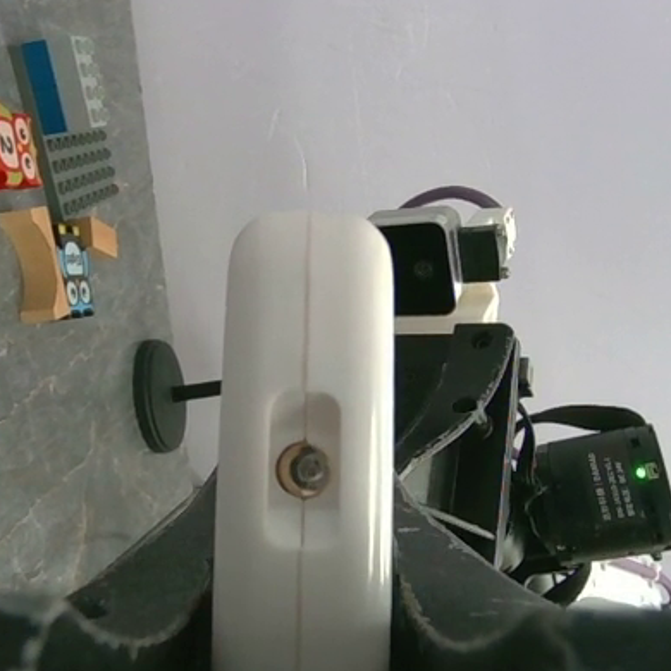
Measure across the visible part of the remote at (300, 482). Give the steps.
Actual size ~ 1.7 cm
Edges: (218, 480), (393, 486)
Size in the image = sqrt((393 - 218)**2 + (486 - 480)**2) = 175 px
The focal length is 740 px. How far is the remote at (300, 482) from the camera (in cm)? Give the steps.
Distance from the camera = focal length * actual size / size in the image = 740 * 1.7 / 175 = 7.2 cm
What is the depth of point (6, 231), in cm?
49.3
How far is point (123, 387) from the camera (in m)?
0.673
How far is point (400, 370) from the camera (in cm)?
29.1
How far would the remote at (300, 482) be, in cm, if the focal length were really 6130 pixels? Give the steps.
Distance from the camera = focal length * actual size / size in the image = 6130 * 1.7 / 175 = 59.5 cm
